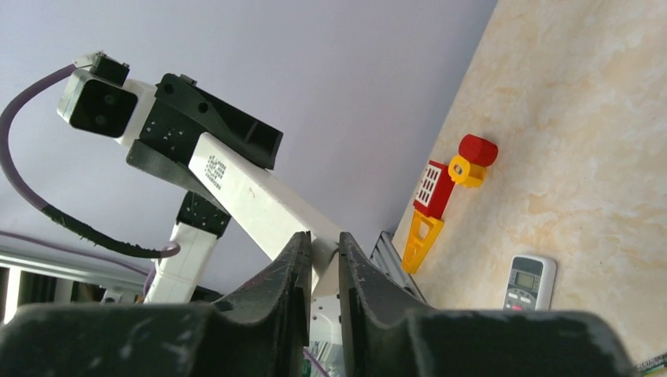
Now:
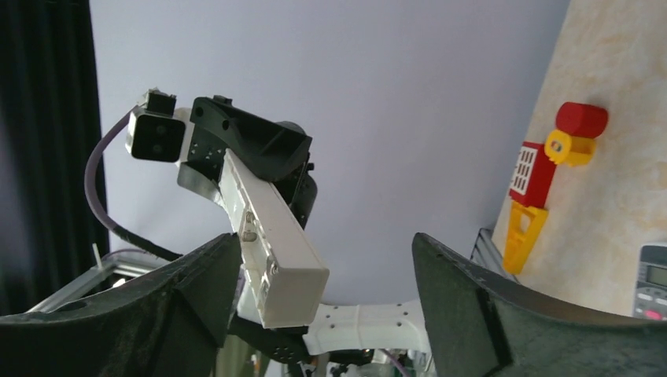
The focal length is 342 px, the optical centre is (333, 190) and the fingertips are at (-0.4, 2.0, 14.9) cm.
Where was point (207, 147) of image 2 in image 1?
[166, 126]
